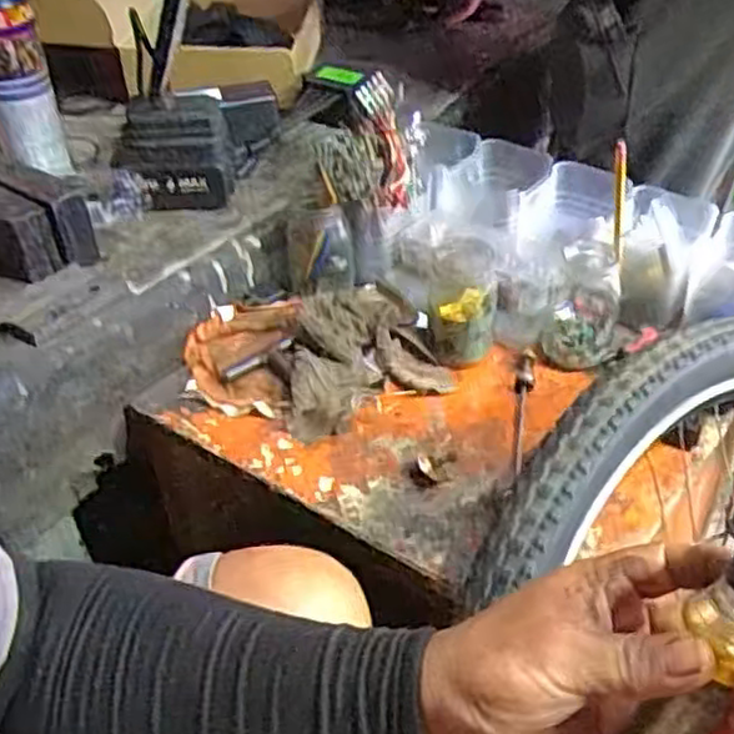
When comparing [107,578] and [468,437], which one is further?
[468,437]

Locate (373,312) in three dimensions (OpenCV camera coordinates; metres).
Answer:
(0.007, -0.051, 0.824)

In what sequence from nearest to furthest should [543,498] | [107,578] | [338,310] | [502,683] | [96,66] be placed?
[502,683] < [107,578] < [543,498] < [338,310] < [96,66]

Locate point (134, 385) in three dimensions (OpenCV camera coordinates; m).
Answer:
(-0.209, 0.017, 0.793)

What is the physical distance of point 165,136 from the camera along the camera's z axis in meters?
0.858

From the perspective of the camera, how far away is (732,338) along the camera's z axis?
2.156 ft

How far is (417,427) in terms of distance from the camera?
0.744 metres

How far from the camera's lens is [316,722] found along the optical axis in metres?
0.402

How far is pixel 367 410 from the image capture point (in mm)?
747

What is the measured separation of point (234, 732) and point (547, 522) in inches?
9.23

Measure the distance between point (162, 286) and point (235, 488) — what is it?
19.8cm

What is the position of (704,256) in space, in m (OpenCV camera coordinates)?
(0.312, -0.102, 0.801)

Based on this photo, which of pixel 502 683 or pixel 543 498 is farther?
pixel 543 498

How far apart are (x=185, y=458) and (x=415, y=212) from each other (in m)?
0.338

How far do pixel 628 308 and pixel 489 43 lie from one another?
615mm

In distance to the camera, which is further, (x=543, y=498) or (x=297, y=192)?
(x=297, y=192)

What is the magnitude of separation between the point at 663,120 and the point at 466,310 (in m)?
0.352

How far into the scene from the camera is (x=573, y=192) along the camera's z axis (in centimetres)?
90.6

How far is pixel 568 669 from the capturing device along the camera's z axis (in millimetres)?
349

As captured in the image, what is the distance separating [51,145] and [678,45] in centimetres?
64.1

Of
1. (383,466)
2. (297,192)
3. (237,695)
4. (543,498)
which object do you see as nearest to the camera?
(237,695)

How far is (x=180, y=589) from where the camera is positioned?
457mm

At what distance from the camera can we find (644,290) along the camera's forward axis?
0.828 m
